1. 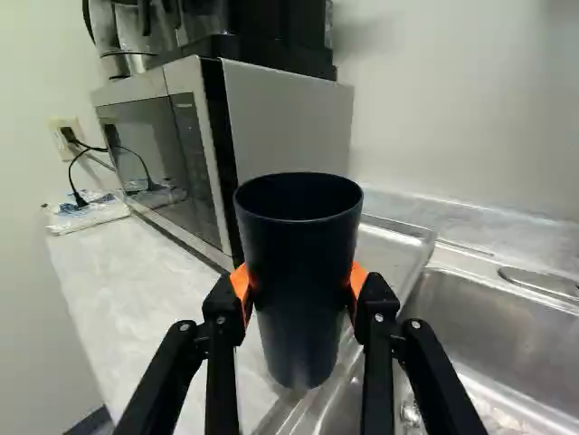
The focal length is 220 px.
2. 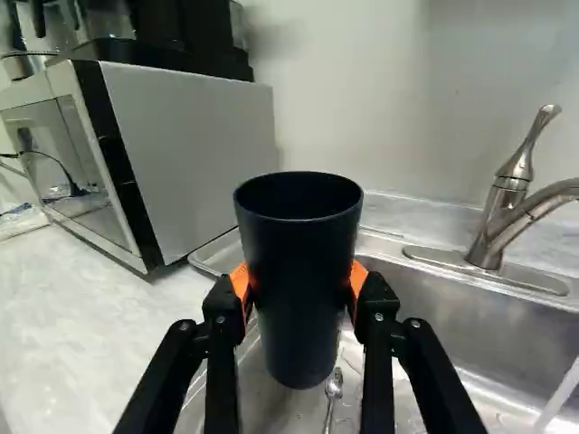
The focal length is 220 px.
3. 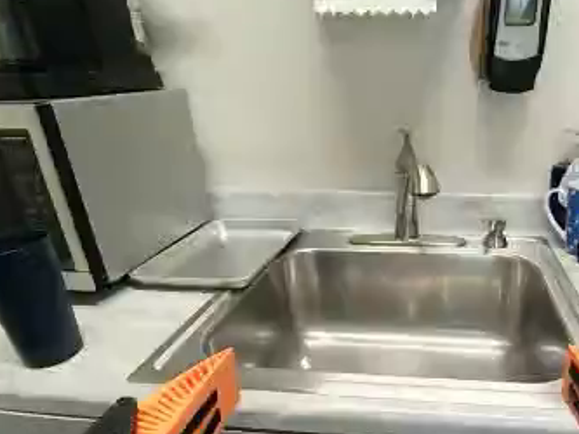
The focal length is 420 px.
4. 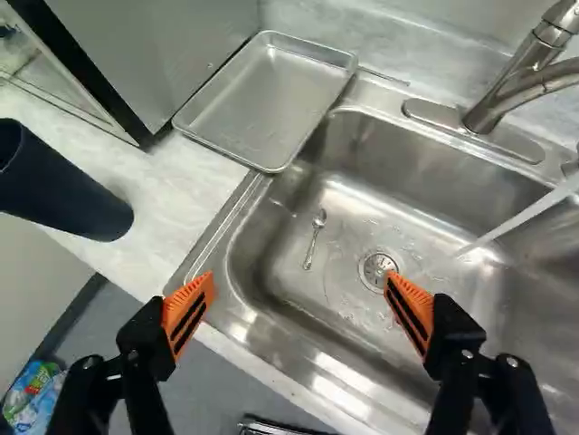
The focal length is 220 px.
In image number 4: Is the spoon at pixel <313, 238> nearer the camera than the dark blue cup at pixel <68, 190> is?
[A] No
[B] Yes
[A] No
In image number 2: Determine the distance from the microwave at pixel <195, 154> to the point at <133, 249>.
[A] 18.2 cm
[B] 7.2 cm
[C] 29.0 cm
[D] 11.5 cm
[A] 18.2 cm
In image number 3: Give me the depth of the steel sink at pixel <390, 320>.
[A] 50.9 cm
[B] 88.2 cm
[B] 88.2 cm
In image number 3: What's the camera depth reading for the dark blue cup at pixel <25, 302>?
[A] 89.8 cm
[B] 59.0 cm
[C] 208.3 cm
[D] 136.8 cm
[B] 59.0 cm
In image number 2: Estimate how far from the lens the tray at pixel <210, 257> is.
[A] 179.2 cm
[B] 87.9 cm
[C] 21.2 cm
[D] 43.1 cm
[D] 43.1 cm
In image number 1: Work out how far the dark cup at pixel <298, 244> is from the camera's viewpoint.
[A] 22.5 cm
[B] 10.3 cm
[B] 10.3 cm
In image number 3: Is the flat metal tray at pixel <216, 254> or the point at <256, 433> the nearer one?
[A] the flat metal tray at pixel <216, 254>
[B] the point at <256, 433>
[B] the point at <256, 433>
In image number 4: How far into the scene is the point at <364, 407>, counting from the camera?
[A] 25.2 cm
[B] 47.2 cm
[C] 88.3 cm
[A] 25.2 cm
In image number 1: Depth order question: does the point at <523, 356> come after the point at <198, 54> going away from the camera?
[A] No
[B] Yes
[B] Yes
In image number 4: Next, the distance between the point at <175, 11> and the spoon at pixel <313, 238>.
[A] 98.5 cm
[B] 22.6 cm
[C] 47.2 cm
[C] 47.2 cm
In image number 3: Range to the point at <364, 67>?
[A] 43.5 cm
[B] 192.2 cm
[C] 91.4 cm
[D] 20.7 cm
[C] 91.4 cm
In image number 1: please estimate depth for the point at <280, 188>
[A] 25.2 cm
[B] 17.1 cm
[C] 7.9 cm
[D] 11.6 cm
[B] 17.1 cm
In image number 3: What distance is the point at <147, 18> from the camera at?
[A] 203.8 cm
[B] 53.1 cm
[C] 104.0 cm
[C] 104.0 cm
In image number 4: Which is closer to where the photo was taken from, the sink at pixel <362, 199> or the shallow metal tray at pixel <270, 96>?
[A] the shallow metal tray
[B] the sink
[A] the shallow metal tray
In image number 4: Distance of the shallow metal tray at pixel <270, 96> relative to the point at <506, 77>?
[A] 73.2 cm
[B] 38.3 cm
[B] 38.3 cm
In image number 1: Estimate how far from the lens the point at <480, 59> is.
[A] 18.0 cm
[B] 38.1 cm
[B] 38.1 cm
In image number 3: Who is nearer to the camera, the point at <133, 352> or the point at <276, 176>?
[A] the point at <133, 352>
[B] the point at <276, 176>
[A] the point at <133, 352>
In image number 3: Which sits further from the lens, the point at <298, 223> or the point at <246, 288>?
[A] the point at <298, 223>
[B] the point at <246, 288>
[A] the point at <298, 223>
